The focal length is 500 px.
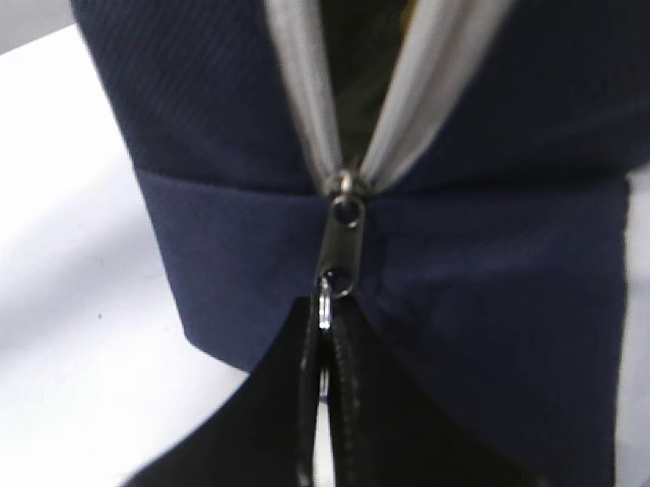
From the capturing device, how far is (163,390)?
189 mm

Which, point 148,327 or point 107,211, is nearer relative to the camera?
point 148,327

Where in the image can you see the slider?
(344,238)

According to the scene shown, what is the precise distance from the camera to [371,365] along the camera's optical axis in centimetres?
8.6

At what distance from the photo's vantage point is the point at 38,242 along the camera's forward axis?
0.930ft

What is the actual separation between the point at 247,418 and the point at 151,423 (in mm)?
127

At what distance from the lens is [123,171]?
0.323m

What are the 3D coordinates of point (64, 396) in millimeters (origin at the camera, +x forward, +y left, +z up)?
(197, 103, -67)

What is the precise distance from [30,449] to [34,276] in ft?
0.356

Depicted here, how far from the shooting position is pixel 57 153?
0.362m

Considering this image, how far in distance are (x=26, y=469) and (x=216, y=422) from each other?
0.150 m

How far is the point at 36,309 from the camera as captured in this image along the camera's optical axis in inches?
9.55

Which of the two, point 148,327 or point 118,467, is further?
point 148,327

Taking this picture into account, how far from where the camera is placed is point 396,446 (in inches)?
2.50

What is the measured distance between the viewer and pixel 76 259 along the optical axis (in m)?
0.264

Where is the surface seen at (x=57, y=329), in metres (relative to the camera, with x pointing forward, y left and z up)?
(0.228, 0.123, -0.047)

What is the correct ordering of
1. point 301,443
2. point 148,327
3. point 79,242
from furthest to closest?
point 79,242
point 148,327
point 301,443

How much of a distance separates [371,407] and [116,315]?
18.4cm
